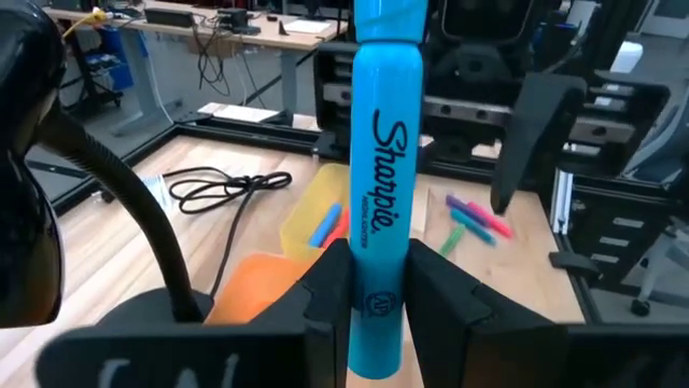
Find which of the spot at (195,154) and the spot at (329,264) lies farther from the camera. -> The spot at (195,154)
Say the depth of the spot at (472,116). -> 19.7 cm
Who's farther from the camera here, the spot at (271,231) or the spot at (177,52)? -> The spot at (177,52)
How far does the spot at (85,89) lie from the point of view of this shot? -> 264.2 cm
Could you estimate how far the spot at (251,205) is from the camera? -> 55.6 cm
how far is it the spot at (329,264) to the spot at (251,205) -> 49.3 cm
